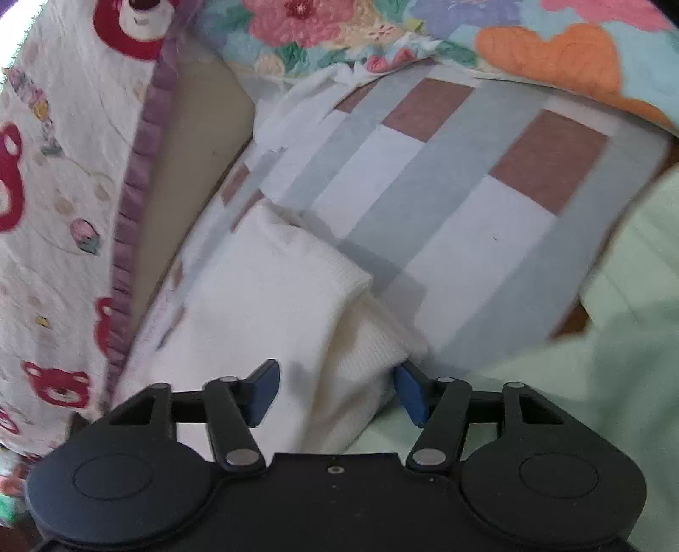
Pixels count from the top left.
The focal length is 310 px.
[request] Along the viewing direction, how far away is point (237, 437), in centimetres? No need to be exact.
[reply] 6 cm
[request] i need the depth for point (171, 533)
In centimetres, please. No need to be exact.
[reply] 3 cm
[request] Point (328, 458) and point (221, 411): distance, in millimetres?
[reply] 32 mm
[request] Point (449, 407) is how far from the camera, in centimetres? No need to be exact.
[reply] 8 cm
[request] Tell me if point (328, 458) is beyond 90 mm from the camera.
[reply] no
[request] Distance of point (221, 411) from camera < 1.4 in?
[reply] no
